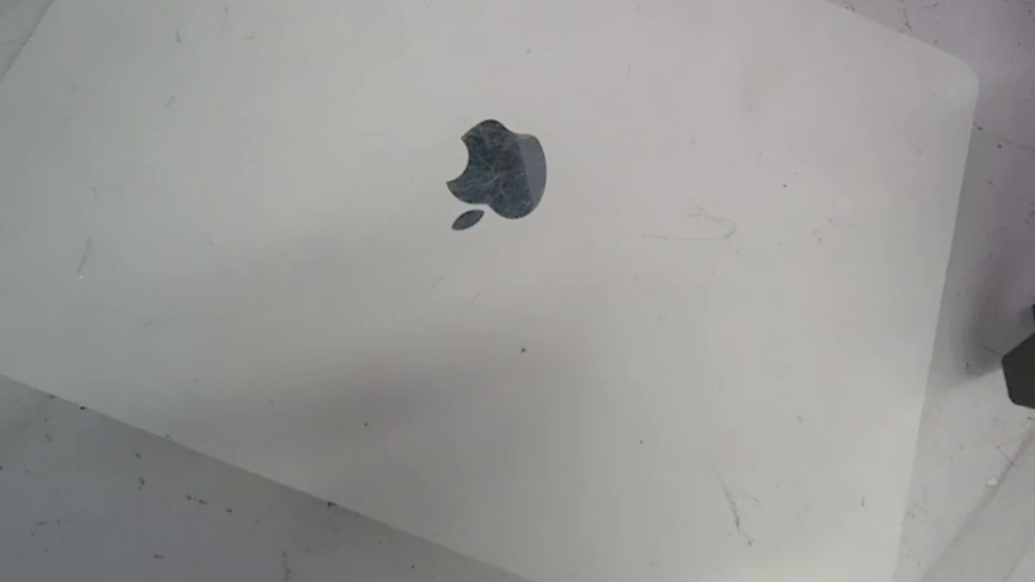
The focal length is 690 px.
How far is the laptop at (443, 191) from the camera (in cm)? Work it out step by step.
Physical size ~ 30.5 cm
Endpoints: (33, 31), (926, 380)
Size in the image = sqrt((926 - 33)**2 + (380 - 31)**2) = 959 px
Distance = focal length * physical size / size in the image = 690 * 30.5 / 959 = 21.9 cm
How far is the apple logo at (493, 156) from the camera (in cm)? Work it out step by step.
Physical size ~ 3.1 cm
Endpoints: (489, 119), (501, 215)
Size in the image = sqrt((501 - 489)**2 + (215 - 119)**2) = 97 px
Distance = focal length * physical size / size in the image = 690 * 3.1 / 97 = 22.1 cm
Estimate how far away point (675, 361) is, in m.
0.216
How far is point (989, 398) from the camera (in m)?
0.241
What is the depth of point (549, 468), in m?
0.203
